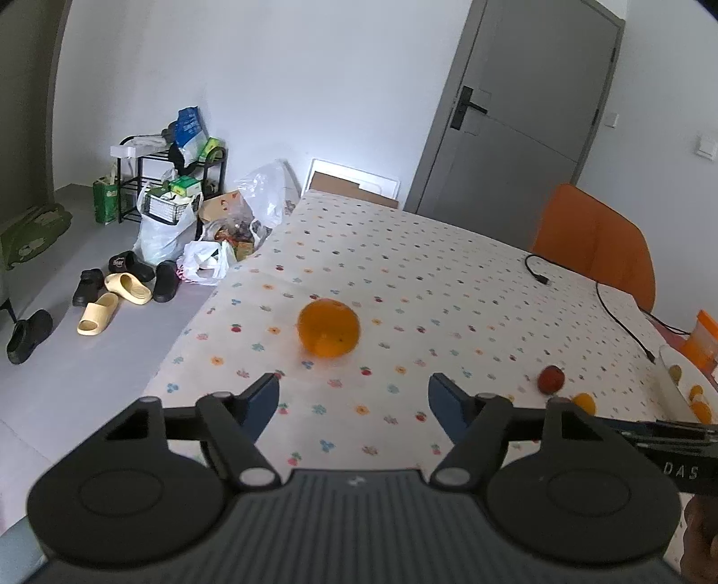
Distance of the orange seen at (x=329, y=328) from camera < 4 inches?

no

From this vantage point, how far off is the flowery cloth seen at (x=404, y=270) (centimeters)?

35.0 centimeters

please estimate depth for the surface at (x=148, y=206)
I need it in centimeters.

131.6 centimeters

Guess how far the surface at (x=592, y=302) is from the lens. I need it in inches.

17.9 inches

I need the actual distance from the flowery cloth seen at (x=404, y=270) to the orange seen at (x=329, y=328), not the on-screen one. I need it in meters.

0.171 meters

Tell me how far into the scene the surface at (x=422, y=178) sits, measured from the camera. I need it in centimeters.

160.5 centimeters

